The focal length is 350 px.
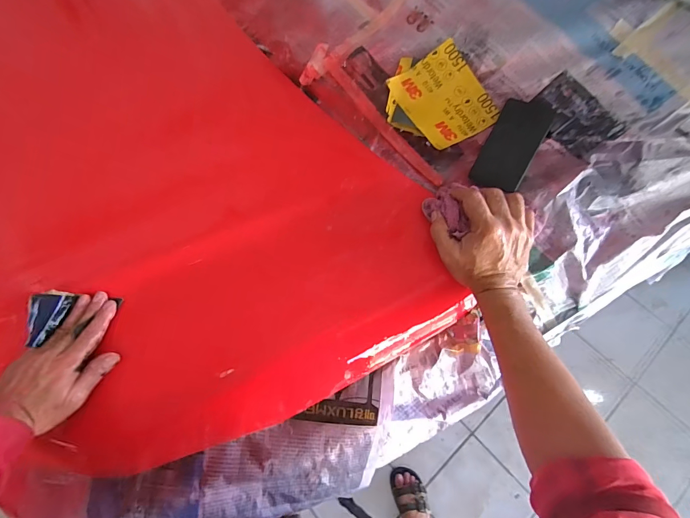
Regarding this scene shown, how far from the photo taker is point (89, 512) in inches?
17.18

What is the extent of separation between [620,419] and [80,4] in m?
2.001

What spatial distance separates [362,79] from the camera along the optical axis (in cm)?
54.6

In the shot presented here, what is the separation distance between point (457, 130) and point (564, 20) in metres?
0.193

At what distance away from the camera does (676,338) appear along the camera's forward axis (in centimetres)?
139.1

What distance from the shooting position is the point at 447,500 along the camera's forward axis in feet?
3.992

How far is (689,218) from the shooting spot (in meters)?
0.483

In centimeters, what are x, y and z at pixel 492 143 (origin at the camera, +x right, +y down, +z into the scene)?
(20.8, -16.2, 49.4)

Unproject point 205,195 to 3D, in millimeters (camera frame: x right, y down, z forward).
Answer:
(-207, -94, 521)

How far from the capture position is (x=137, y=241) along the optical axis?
50.7cm

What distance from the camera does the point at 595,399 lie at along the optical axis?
1.327 meters

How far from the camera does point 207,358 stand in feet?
1.507

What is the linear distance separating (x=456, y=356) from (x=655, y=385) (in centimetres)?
132.3

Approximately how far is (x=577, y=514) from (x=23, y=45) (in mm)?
1167

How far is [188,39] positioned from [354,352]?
0.634 metres

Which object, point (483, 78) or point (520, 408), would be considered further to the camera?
point (483, 78)

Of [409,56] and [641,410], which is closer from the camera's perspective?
[409,56]

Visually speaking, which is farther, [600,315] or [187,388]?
[600,315]

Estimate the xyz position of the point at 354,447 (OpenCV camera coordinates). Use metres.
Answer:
(0.013, 0.254, 0.475)

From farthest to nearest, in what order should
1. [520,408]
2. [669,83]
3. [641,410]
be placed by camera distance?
1. [641,410]
2. [669,83]
3. [520,408]

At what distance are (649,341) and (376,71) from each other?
1534 mm

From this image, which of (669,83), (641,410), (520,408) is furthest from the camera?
(641,410)

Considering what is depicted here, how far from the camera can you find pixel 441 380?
20.15 inches
